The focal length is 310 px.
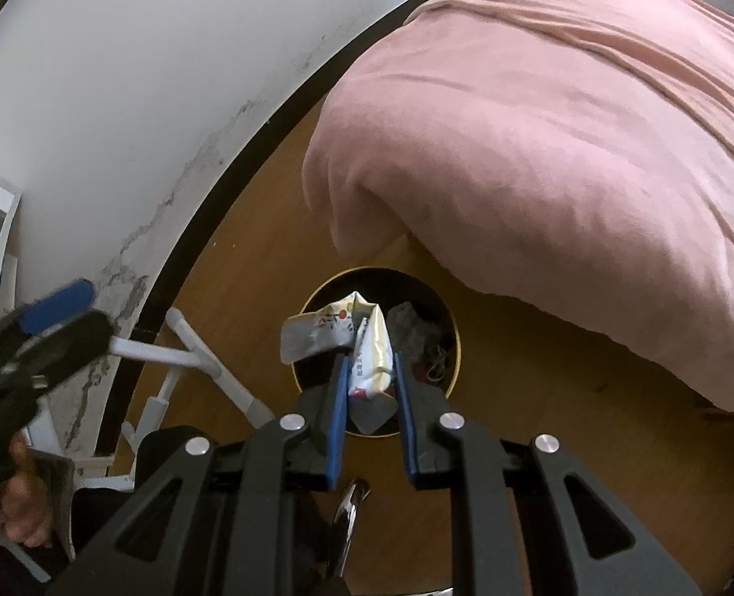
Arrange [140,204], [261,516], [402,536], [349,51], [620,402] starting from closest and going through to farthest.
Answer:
[261,516] → [620,402] → [402,536] → [140,204] → [349,51]

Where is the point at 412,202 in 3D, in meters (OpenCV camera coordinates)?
(0.044, -0.093, 0.290)

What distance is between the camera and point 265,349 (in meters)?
0.752

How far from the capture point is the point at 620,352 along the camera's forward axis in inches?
19.42

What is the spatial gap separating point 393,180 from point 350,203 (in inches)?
2.94

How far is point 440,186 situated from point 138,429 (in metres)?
0.932

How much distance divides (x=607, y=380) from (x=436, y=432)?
2.164ft

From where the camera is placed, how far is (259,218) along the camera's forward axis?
86.7cm

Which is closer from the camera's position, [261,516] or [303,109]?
[261,516]

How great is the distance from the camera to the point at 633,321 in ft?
0.745

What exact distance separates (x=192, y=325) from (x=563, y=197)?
3.158ft

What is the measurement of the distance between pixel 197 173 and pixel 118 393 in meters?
0.832

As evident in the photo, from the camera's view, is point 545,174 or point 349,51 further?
point 349,51

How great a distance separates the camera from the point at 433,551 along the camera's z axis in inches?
20.02

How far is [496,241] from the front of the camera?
0.264 metres

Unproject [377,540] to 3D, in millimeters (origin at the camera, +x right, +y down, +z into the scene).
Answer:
(22, 559, 550)

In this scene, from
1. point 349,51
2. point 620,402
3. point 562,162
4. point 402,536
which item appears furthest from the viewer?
point 349,51

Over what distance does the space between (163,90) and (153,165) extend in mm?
211

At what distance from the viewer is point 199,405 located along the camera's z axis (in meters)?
0.771

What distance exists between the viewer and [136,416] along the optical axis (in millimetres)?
857

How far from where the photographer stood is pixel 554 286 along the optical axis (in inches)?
11.07

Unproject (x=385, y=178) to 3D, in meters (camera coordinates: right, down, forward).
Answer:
(0.018, -0.116, 0.283)

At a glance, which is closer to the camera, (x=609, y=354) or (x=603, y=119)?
(x=603, y=119)
